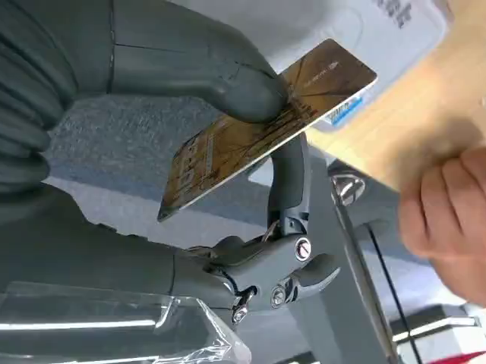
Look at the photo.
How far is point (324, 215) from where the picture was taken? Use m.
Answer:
Approximately 1.219 metres
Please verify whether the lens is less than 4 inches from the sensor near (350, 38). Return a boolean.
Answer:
False
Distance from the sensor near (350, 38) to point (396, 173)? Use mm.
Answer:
Approximately 174 millimetres
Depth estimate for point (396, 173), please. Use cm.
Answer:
Approximately 28.1 centimetres
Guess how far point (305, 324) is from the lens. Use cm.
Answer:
Approximately 100.0 centimetres
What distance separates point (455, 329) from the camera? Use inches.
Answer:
Approximately 161.9 inches
